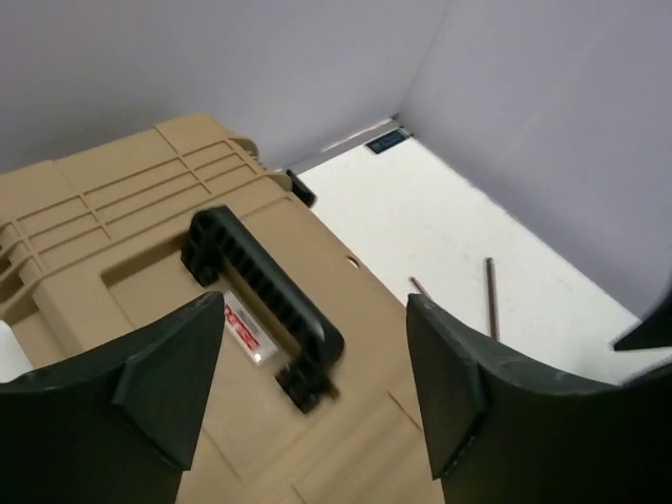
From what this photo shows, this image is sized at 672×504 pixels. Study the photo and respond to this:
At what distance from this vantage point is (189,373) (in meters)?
0.115

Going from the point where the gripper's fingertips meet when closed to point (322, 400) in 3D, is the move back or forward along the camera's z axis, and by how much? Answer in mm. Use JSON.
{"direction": "forward", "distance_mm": 122}

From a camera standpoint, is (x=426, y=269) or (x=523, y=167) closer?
(x=426, y=269)

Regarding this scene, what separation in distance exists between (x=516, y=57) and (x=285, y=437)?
71.5 centimetres

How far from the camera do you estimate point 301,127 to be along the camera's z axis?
67.6 cm

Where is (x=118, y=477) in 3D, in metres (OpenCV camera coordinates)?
(-0.040, 0.042, 0.078)

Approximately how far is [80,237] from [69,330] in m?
0.070

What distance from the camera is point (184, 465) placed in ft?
0.370

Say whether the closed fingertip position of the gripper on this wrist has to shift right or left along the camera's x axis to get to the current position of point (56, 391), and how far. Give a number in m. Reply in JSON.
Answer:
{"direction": "left", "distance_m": 0.035}

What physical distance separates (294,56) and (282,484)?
50.1cm

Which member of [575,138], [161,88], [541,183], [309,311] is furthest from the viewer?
[541,183]

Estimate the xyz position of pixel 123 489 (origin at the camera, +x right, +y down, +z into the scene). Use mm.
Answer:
(-41, 47, 82)

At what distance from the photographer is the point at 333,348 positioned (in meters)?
0.242

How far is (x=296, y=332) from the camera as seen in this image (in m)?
0.249

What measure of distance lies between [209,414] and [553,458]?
23.8cm

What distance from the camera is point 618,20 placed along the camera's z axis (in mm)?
581

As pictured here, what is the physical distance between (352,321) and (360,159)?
0.522 metres

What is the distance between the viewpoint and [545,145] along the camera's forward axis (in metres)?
0.728

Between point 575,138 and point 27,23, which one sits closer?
point 27,23

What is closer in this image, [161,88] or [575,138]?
[161,88]

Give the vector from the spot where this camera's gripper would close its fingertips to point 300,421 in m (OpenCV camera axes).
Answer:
(-0.012, 0.090, 0.116)

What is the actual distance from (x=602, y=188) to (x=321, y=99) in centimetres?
49.9

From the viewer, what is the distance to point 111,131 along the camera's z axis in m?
0.426

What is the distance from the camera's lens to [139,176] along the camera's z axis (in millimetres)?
330

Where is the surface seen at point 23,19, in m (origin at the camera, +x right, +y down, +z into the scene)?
(-0.227, -0.176, 0.304)

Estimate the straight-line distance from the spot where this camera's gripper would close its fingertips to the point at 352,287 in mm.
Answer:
171

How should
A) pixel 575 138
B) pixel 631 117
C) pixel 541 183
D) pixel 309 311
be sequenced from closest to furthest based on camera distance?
pixel 309 311, pixel 631 117, pixel 575 138, pixel 541 183
